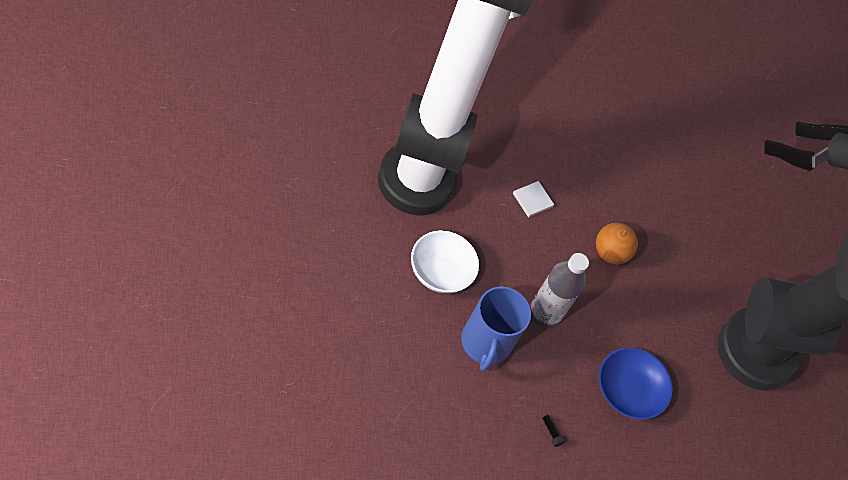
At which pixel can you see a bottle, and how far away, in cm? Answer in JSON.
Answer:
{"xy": [559, 291], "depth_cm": 214.2}

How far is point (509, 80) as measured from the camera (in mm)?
2484

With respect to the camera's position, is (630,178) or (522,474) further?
(630,178)

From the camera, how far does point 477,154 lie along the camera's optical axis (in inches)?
94.06

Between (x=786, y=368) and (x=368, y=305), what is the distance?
0.712 m

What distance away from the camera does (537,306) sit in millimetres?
2217

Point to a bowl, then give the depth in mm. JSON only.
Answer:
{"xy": [635, 383], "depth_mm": 2231}

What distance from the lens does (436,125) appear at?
2.126 metres

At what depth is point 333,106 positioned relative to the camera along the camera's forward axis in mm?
2373

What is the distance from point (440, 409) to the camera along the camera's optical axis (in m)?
2.137

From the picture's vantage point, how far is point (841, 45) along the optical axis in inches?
106.62

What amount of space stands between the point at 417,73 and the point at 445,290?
1.502 feet

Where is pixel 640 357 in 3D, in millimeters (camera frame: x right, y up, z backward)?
(359, -195, -2239)

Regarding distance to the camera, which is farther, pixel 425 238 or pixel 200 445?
pixel 425 238

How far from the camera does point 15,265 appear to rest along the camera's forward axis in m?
2.100

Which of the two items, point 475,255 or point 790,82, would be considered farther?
point 790,82

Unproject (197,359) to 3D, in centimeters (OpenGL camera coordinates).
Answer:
(-35.1, -18.5, -209.0)

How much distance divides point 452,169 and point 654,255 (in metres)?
0.424

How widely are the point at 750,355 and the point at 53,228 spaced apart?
1161mm
